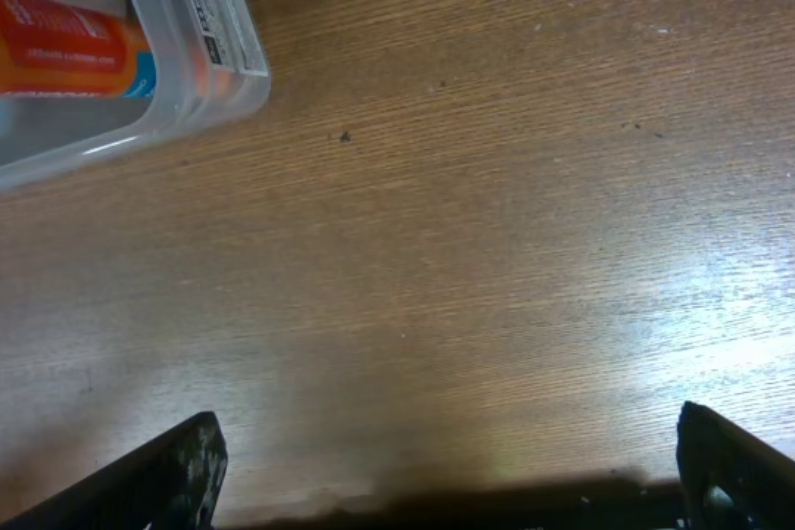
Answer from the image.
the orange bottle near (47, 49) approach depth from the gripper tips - 70 mm
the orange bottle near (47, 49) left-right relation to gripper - left
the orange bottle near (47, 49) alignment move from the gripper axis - 105 mm left, 71 mm up
